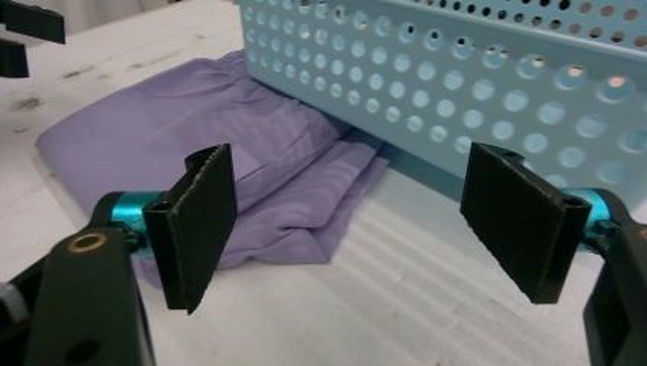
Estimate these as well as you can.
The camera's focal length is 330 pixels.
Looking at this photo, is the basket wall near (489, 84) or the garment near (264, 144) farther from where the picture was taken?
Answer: garment
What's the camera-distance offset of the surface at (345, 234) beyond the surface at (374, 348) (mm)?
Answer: 50
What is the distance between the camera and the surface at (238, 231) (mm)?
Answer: 181
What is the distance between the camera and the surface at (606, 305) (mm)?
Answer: 66
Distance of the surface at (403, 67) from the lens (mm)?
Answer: 183
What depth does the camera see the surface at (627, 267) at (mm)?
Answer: 63
